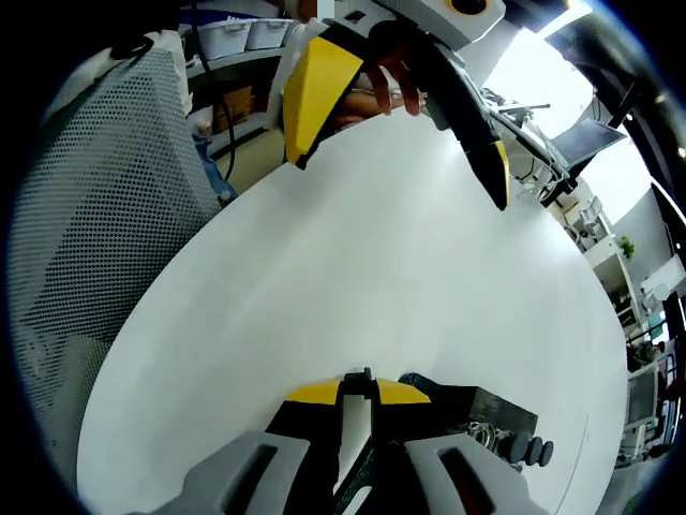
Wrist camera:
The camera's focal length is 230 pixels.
Checking: how far is the spot at (188,322) from my camera right now? -> about 116 millimeters
Quick one: the spot at (241,102) or the small dark rubber stopper seen at (361,376), which is farther out from the camera? -> the spot at (241,102)
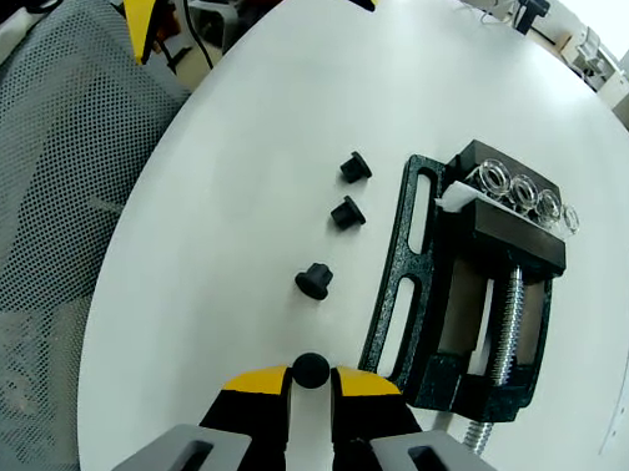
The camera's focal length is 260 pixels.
Checking: how far is the spot at (514,371) from my camera right now? -> about 100 millimeters
Quick one: the spot at (382,122) or the spot at (375,285), which is farther out from the camera? -> the spot at (382,122)
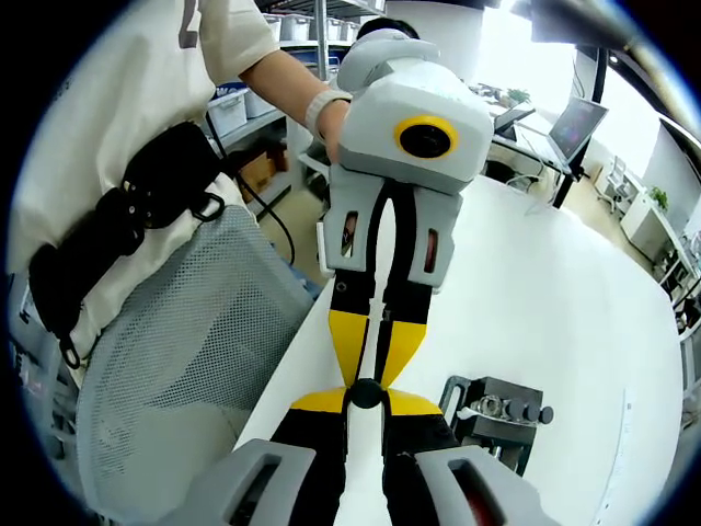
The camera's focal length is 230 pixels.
Checking: how far is the stopper seen at (364,392) from my camera right now? -> about 115 millimeters
Quick one: the spot at (221,322) or the spot at (243,148), which is farther out from the camera? -> the spot at (243,148)
